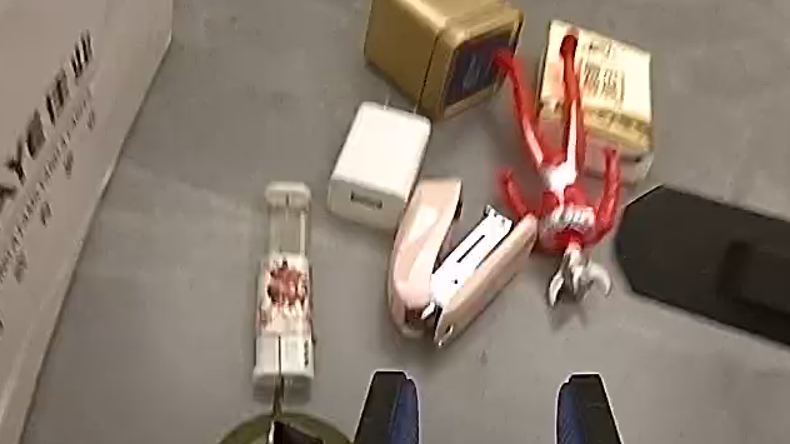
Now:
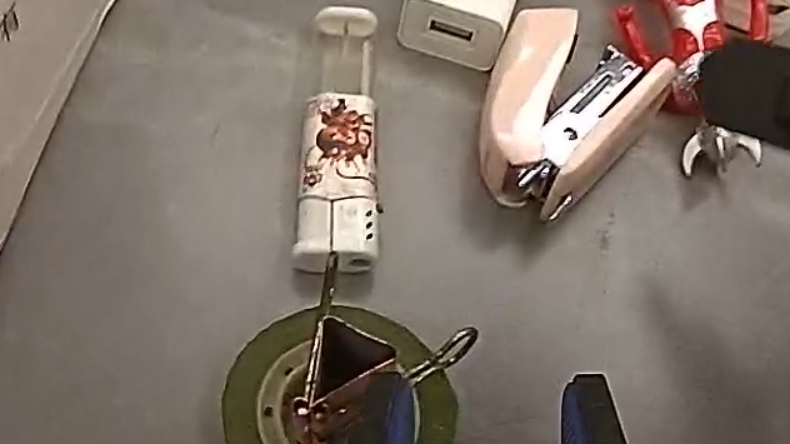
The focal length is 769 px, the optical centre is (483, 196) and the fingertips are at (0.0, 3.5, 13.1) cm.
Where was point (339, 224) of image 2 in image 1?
[284, 353]
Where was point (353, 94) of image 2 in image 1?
[293, 254]
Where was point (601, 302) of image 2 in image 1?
[484, 406]
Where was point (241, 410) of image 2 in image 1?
out of view
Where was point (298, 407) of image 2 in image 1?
out of view
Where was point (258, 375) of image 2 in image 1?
out of view
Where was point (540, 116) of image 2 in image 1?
[430, 267]
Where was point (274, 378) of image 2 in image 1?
out of view
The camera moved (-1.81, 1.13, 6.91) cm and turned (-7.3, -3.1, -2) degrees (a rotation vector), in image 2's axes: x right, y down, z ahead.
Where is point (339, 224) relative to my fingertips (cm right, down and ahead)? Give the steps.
In image 1: (284, 353)
Lens distortion: too large to triangulate
Depth ≈ 17.4 cm
Right of the camera = (x - centre x) * depth / focal length = (339 - 483) * 17.4 / 769 = -3.3 cm
Down from the camera = (y - centre y) * depth / focal length = (224 - 196) * 17.4 / 769 = 0.6 cm
Offset = (right, down, depth) - fingertips = (-3.3, 0.6, 17.4) - (0.0, 3.5, 13.1) = (-3.3, -2.9, 4.3) cm
Between the fingers? no
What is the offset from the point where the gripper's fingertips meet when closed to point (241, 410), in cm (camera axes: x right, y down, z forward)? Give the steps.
In image 1: out of view, so can't triangulate
Depth ≈ 14.3 cm
Right of the camera ≈ -4.8 cm
Down from the camera ≈ 4.3 cm
Offset = (right, down, depth) - fingertips = (-4.8, 4.3, 14.3) - (0.0, 3.5, 13.1) = (-4.8, 0.8, 1.2) cm
Between the fingers? maybe
